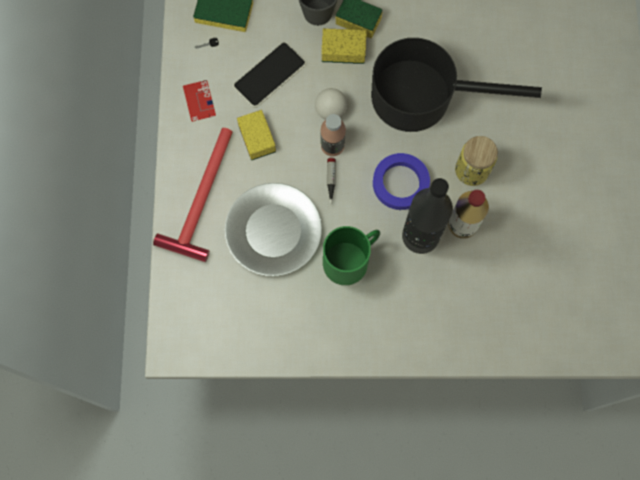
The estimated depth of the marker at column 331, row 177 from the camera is 180 cm.
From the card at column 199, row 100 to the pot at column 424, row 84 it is 47 cm.
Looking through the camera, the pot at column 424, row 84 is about 188 cm away.
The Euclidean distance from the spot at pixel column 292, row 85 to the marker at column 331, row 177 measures 23 cm.
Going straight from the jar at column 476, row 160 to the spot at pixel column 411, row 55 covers 30 cm.
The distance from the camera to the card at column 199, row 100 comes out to 187 cm.
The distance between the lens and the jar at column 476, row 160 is 172 cm.
